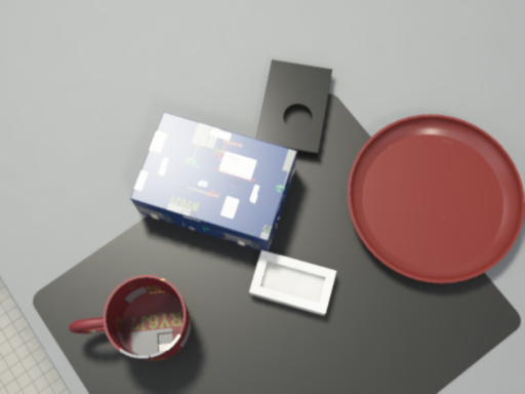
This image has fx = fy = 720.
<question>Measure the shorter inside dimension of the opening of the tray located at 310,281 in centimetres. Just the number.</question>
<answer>2.9</answer>
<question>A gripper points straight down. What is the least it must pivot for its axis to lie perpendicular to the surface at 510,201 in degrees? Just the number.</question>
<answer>35</answer>
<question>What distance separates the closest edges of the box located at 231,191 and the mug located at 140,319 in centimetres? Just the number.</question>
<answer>6.8</answer>
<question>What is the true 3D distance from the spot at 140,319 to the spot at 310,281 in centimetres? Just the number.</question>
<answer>18.0</answer>
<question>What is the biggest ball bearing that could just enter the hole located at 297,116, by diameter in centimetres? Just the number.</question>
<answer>3.2</answer>
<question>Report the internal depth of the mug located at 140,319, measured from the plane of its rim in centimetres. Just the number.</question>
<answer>6.3</answer>
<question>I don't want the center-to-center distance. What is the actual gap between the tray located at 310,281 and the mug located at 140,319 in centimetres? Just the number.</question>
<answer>6.5</answer>
